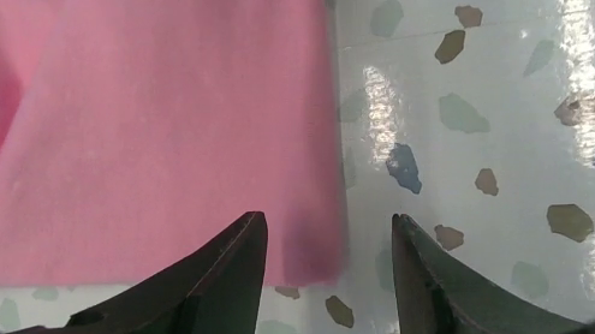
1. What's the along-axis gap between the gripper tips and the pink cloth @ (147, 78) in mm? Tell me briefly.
Something like 62 millimetres.
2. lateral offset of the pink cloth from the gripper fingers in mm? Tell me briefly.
About 73 millimetres left.
